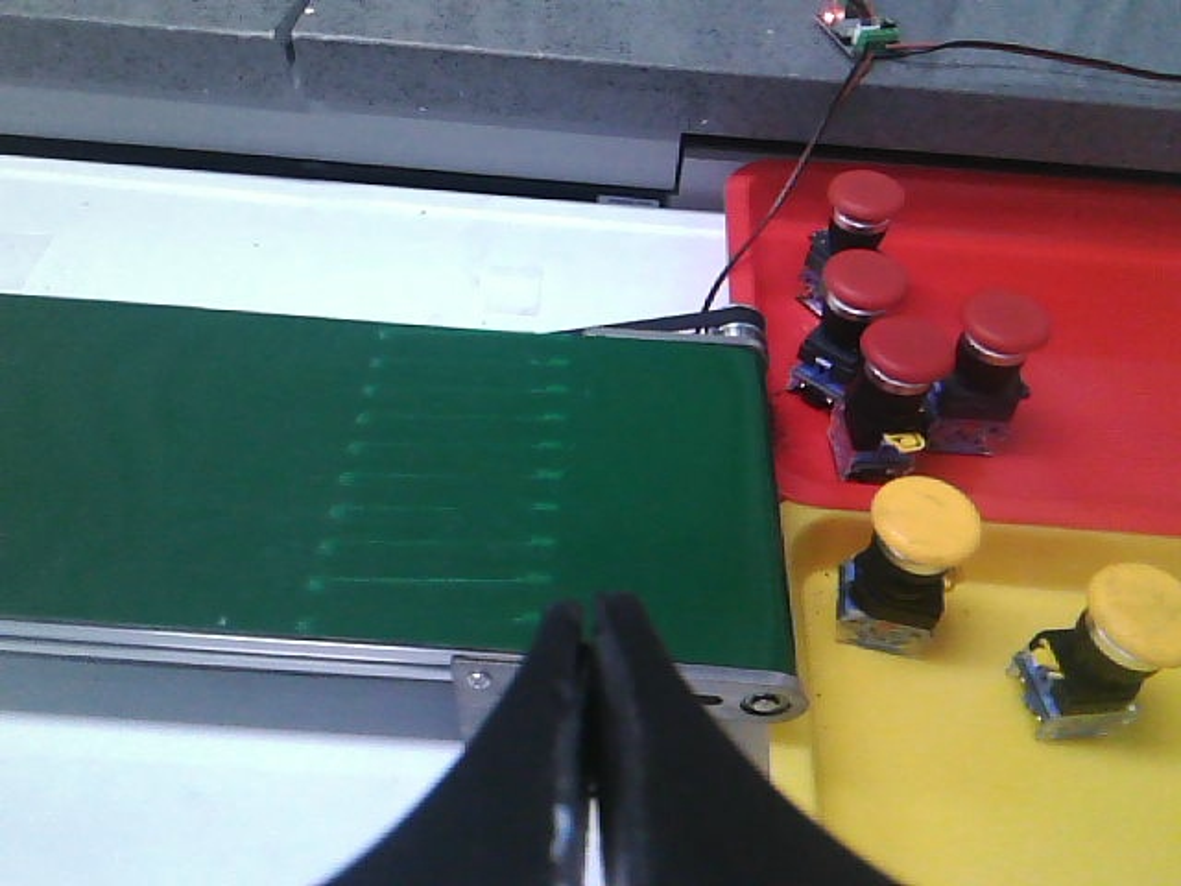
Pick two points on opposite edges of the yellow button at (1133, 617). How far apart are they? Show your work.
Physical size ≈ 3.3 cm
Endpoints: (1133, 563), (1133, 656)
Apparent size = 656 - 563 = 93 px
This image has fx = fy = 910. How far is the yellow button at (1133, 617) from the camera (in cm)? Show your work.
Distance from the camera = focal length * physical size / apparent size = 910 * 3.3 / 93 = 32.3 cm
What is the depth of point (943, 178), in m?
0.53
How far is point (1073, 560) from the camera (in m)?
0.39
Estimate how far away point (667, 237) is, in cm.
55.0
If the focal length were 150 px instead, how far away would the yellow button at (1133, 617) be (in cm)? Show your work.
Distance from the camera = focal length * physical size / apparent size = 150 * 3.3 / 93 = 5.3 cm
